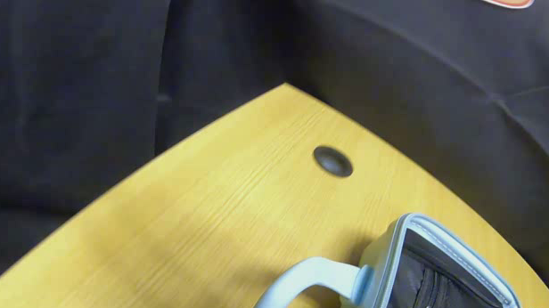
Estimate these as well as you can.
[INFO] the spot at 218,77 distance to camera: 47.7 centimeters
[INFO] measured distance the spot at 468,123 to the spot at 202,72: 43.3 centimeters
[INFO] depth difference (the spot at 339,43 farther than the spot at 324,255): 15.2 centimeters
[INFO] camera-to-spot at 202,72 distance: 47.3 centimeters
[INFO] foreground pick, the spot at 225,55 vs the spot at 186,261: the spot at 186,261
[INFO] true distance the spot at 324,255 to the spot at 339,43: 32.6 centimeters
[INFO] camera depth of the spot at 468,123: 35.3 centimeters
